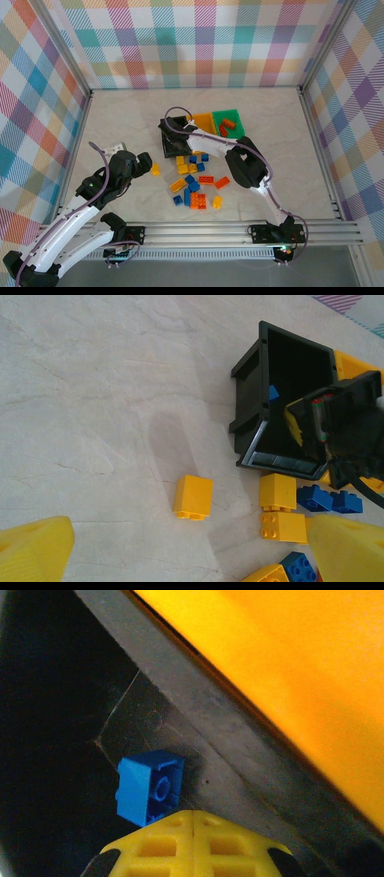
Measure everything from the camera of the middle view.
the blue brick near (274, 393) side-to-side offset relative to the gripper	12 cm to the right
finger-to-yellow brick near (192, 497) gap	15 cm
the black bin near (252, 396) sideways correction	8 cm to the right
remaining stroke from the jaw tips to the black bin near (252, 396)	21 cm
